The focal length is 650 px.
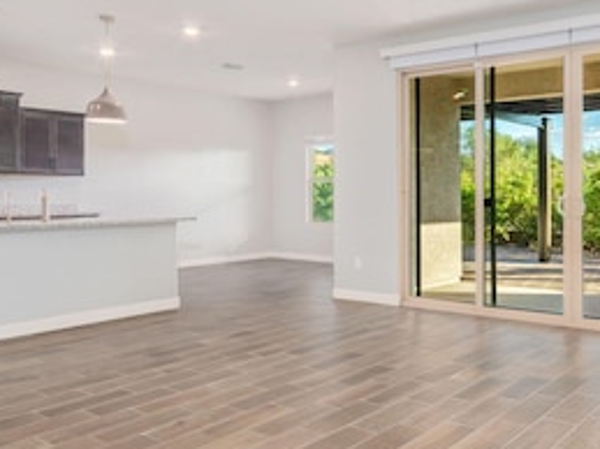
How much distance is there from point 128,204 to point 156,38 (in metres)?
3.32

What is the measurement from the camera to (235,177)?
10873 mm

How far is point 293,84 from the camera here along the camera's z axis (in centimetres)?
955

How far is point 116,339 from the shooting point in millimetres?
5230

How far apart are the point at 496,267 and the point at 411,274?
890 mm

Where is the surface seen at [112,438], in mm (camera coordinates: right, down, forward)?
(-872, 992, 3148)

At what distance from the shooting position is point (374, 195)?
6674mm

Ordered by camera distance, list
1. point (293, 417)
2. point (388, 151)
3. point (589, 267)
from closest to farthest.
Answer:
point (293, 417) → point (589, 267) → point (388, 151)

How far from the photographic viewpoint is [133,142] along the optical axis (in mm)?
9388

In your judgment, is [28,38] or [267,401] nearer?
[267,401]

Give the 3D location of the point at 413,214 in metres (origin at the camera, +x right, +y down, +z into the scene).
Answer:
(1.16, -0.12, 6.53)

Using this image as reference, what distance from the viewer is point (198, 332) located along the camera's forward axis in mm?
5450

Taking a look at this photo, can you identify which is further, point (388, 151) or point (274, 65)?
point (274, 65)

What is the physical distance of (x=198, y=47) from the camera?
7.08m

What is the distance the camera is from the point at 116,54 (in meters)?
7.53

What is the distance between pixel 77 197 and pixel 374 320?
15.8ft

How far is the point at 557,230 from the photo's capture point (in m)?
5.86

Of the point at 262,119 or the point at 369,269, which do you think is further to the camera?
the point at 262,119

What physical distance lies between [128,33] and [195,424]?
14.7 feet

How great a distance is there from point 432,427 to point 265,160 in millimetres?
8468

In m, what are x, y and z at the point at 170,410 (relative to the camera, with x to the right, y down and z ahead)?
(-0.68, 0.97, 3.52)

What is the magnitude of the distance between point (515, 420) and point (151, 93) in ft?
25.2

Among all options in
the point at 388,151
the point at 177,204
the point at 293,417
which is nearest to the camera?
the point at 293,417
